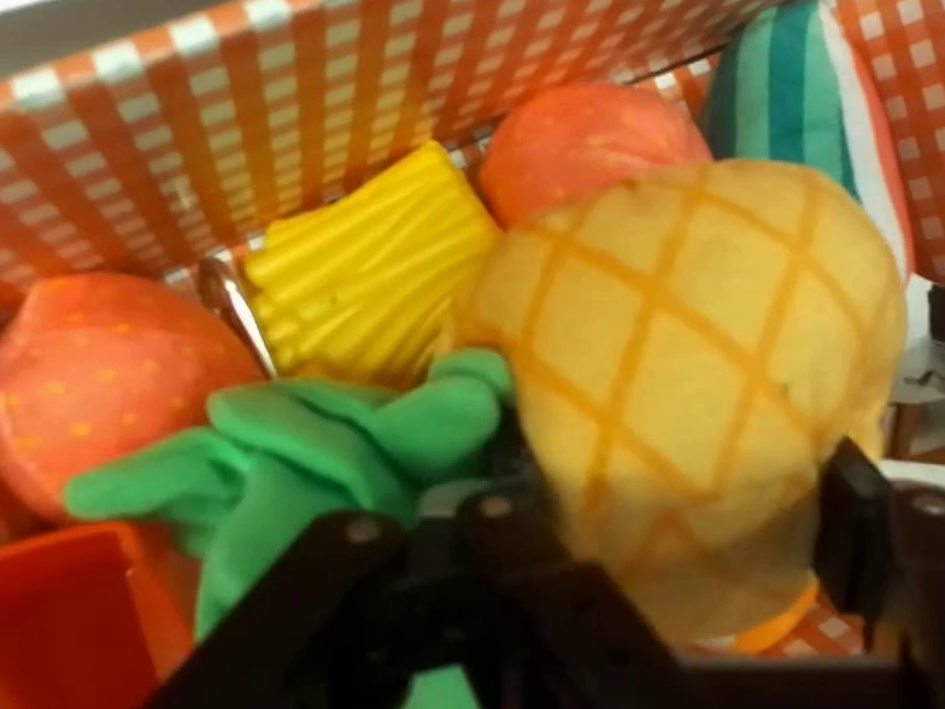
Judging by the image, how wide do you think the pineapple plushie @ 688,308 is? Use a full sentence.
Answer: The pineapple plushie @ 688,308 has a width of 6.9 cm.
Checking: how far is the pineapple plushie @ 688,308 from my camera right now? Use a full sentence.
Answer: The z-distance from the camera to the pineapple plushie @ 688,308 is 13.8 cm.
